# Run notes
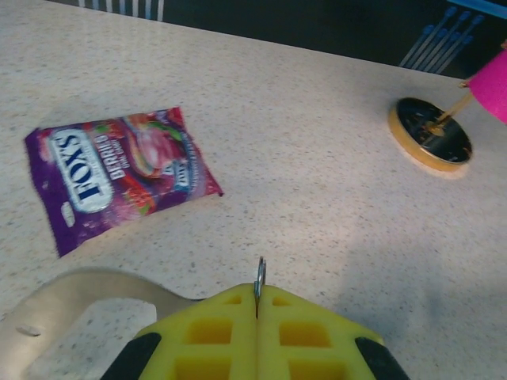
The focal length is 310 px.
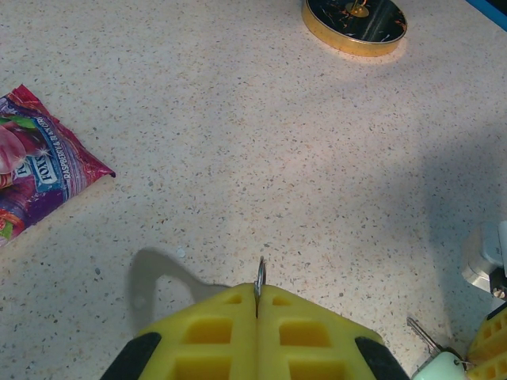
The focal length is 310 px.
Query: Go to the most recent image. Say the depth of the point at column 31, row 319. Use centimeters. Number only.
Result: 21.4
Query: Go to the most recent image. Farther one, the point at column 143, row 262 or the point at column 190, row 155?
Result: point at column 190, row 155
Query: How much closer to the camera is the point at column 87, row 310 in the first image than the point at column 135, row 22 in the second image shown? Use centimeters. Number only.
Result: 13.8
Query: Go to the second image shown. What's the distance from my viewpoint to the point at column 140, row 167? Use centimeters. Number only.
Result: 28.6
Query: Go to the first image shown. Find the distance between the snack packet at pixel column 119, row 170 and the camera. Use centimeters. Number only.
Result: 29.0
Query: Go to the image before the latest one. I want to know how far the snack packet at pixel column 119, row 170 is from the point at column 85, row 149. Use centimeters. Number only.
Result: 4.0
